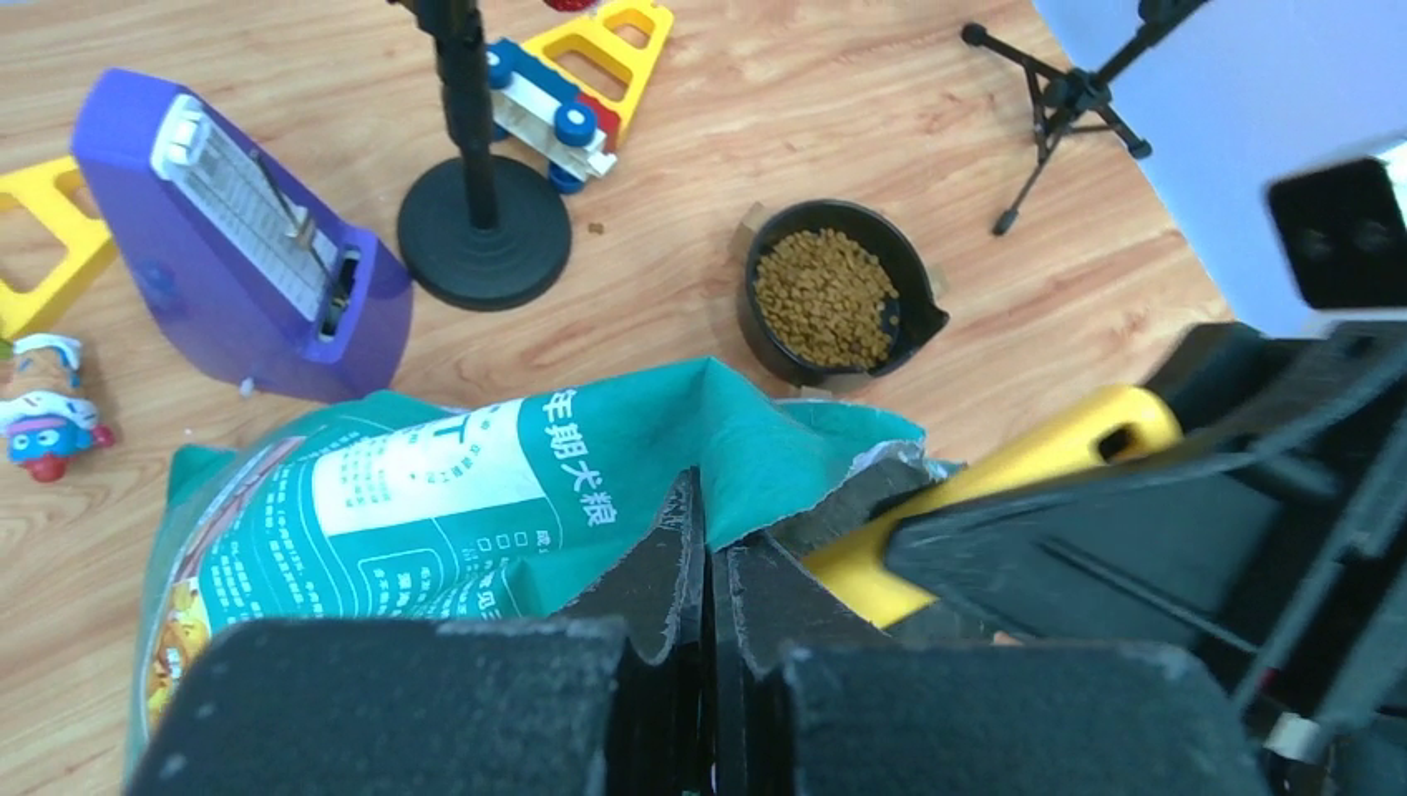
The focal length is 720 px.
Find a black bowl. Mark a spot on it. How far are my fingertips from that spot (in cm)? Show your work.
Where the fingertips would meet: at (709, 488), depth ≈ 14.9 cm
Black bowl: at (828, 214), depth ≈ 48.5 cm
Ahead = object depth - fingertip depth = 48.5 - 14.9 = 33.6 cm
Right of the fingertips ≈ 7.7 cm
Down from the fingertips ≈ -14.6 cm
Total distance = sqrt(ahead^2 + right^2 + down^2) = sqrt(33.6^2 + 7.7^2 + (-14.6)^2) = 37.4 cm
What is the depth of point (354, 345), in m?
0.383
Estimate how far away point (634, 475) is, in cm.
15.9
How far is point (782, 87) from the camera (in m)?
0.563
